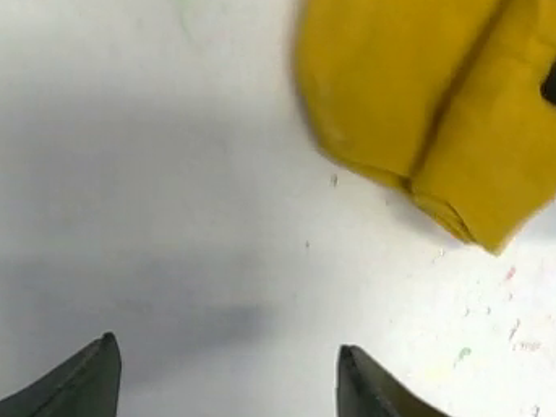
camera range to the spot at column 255, row 5 ... 18.8 cm.
far object the spot at column 391, row 154 vs the spot at column 12, row 141 ... The spot at column 391, row 154.
est. distance the spot at column 255, row 5 to the spot at column 227, row 333 ... 9.8 cm.
Euclidean the spot at column 138, row 263–the spot at column 12, row 141 ... 4.7 cm.
the spot at column 175, row 401 z distance from camera ... 19.2 cm.
depth to the spot at column 138, row 383 ... 18.4 cm.
the spot at column 138, row 263 z-depth ... 17.9 cm.
depth to the spot at column 227, row 333 ... 19.9 cm.
